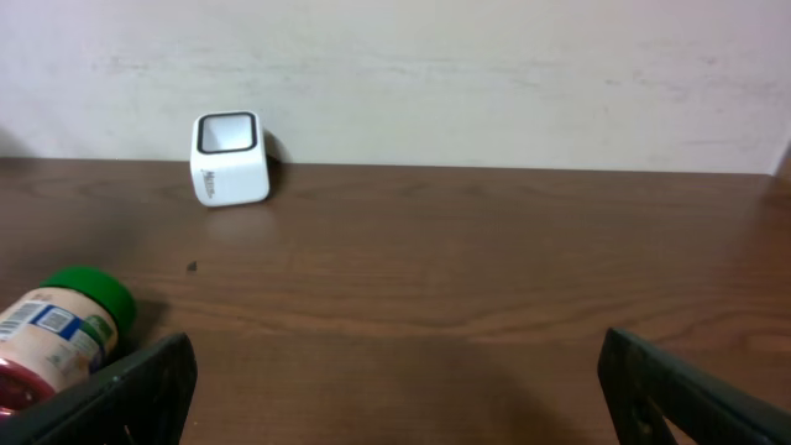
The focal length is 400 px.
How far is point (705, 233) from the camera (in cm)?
44.4
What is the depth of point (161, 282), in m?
0.373
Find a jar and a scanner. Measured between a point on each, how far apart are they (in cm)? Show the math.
Jar: pixel (56, 334), depth ≈ 24.0 cm
Scanner: pixel (231, 158), depth ≈ 47.5 cm
Difference across the image ≈ 14.3 cm
Depth difference = 47.5 - 24.0 = 23.5 cm
Total distance = √(difference across the image² + depth difference²) = √(14.3² + 23.5²) = 27.5 cm
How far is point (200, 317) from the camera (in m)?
0.335
